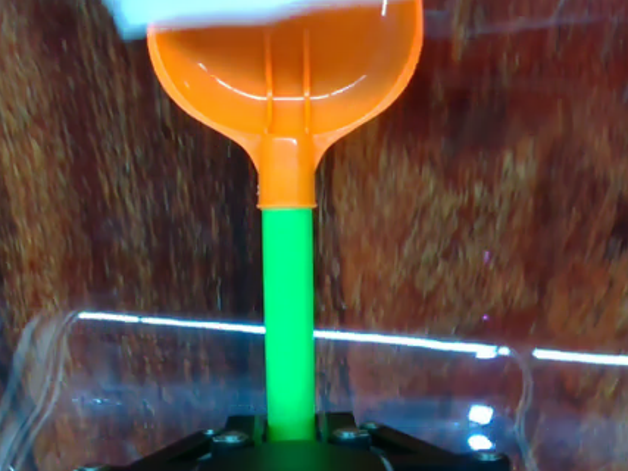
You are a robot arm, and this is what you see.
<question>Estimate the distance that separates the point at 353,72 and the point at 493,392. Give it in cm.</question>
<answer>24.4 cm.</answer>
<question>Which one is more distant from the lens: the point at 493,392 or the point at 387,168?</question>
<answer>The point at 493,392.</answer>
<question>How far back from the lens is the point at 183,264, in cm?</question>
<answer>32.7 cm.</answer>
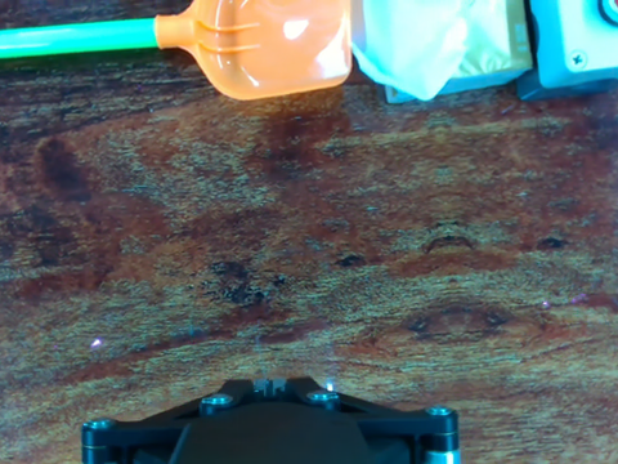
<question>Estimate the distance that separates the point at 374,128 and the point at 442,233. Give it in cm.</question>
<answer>9.5 cm.</answer>
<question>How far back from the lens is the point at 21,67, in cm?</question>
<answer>44.1 cm.</answer>
